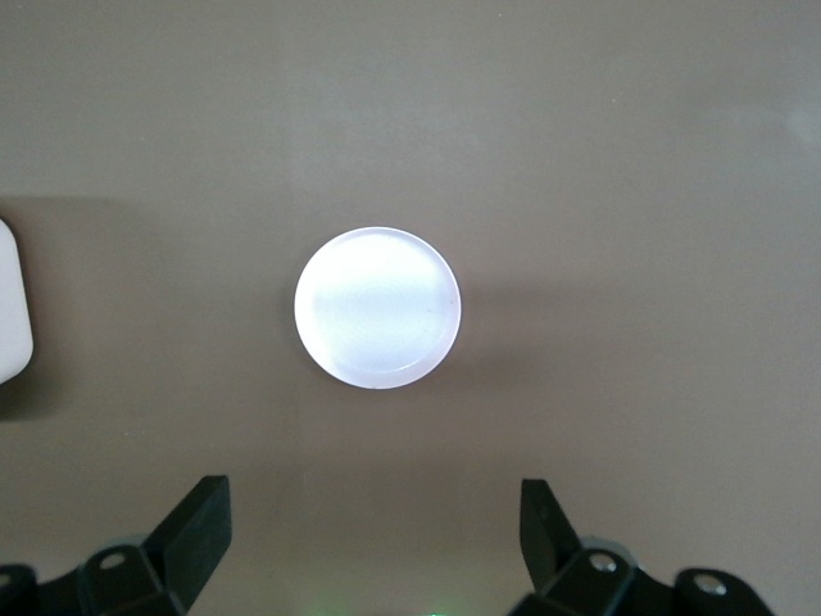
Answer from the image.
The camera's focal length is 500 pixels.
Which way should you move, and how far in each direction, so you point directly at the plate at x=377, y=304? Answer in inches. A rough figure will do. Count right and down as positive. [-1, -1]
Distance of the plate at x=377, y=304 from the lens? Answer in inches. A rough figure will do. 22
